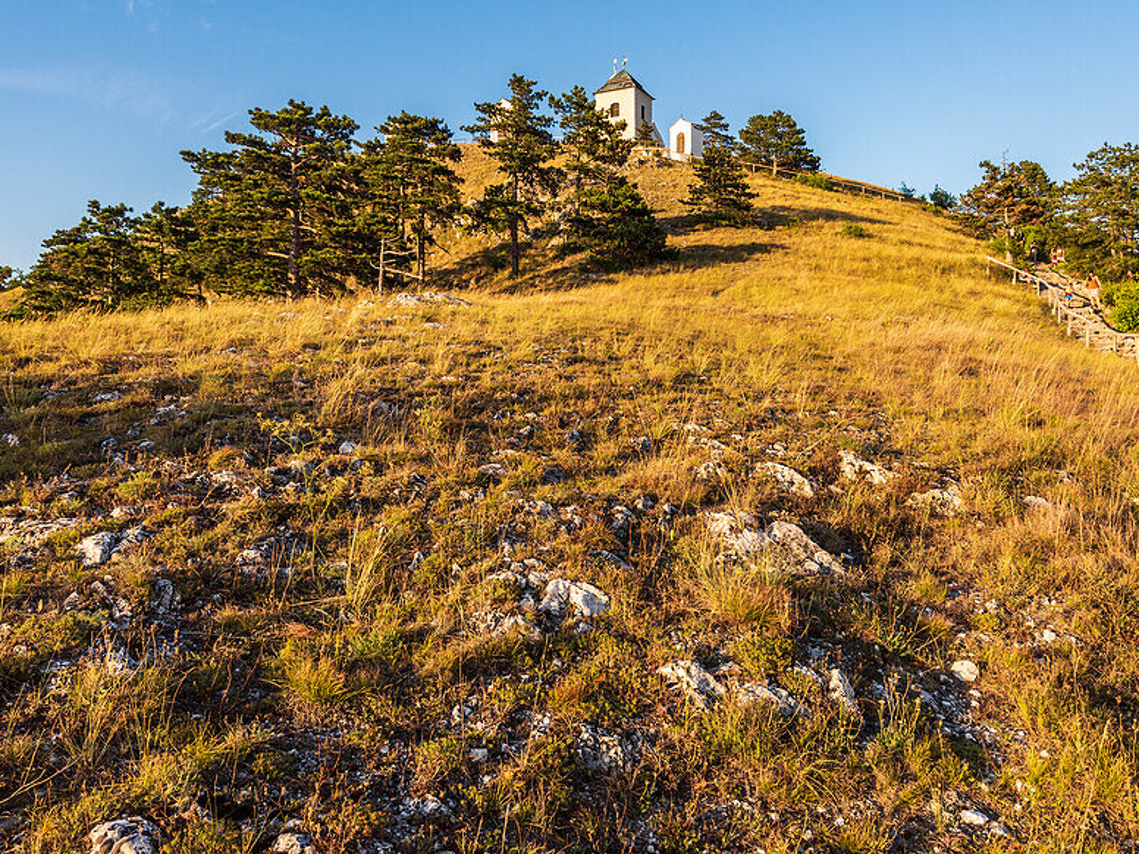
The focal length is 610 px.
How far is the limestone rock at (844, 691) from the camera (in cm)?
363.5
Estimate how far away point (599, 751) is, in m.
3.193
